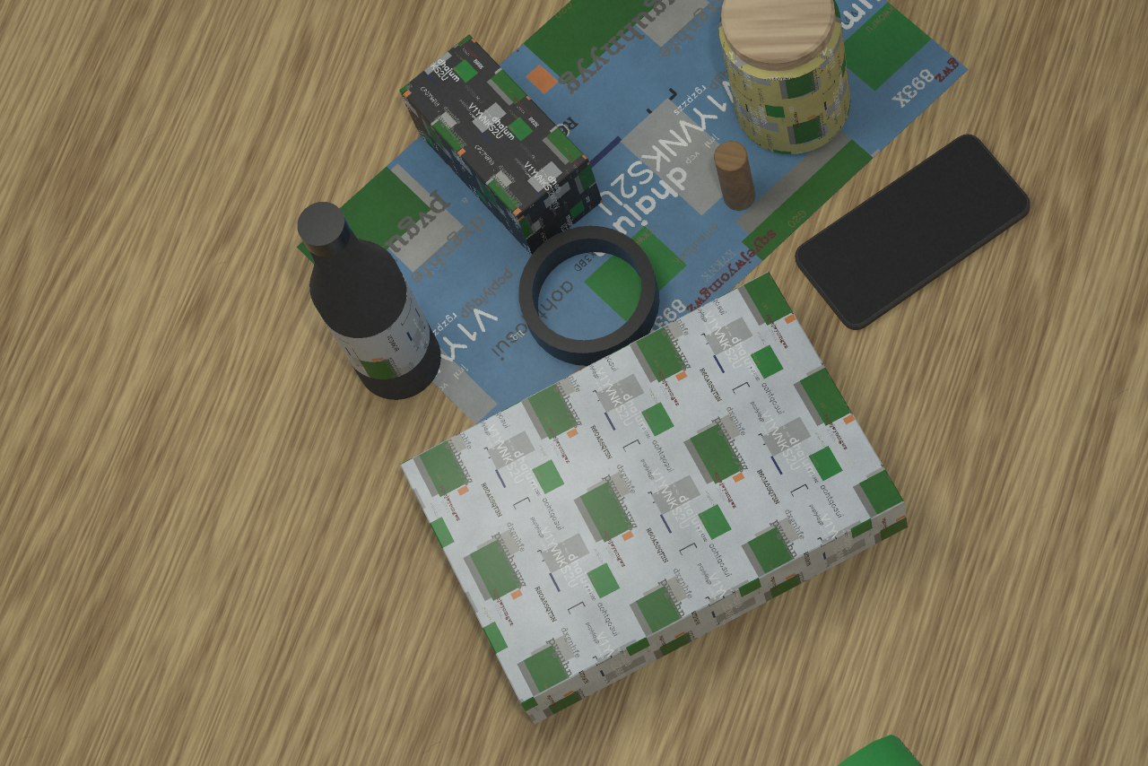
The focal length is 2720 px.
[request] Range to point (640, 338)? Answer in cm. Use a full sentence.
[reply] The scene depth at point (640, 338) is 182 cm.
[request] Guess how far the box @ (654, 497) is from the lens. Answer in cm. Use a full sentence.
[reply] From where the picture was taken, the box @ (654, 497) is about 177 cm away.
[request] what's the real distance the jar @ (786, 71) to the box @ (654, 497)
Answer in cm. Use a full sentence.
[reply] As the crow flies, the jar @ (786, 71) to the box @ (654, 497) is 29 cm.
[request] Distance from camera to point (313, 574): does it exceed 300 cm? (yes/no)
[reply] no
